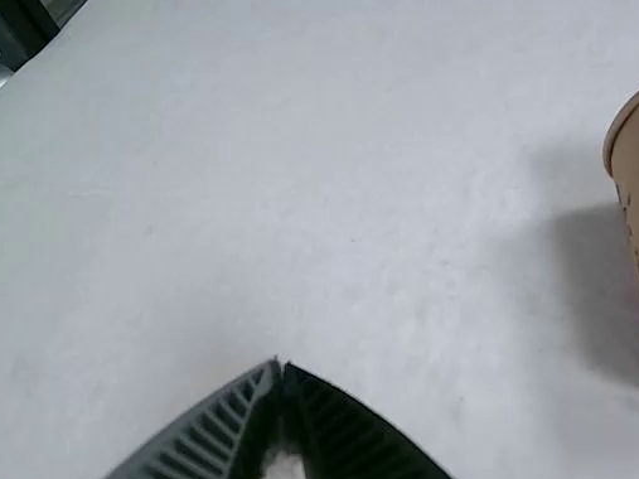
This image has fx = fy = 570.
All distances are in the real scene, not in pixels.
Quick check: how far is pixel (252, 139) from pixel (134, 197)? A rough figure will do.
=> roughly 0.06 meters
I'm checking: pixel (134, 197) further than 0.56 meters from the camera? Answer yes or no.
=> no
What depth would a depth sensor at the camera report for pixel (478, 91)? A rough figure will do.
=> roughly 0.25 meters
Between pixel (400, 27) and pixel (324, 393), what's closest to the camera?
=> pixel (324, 393)
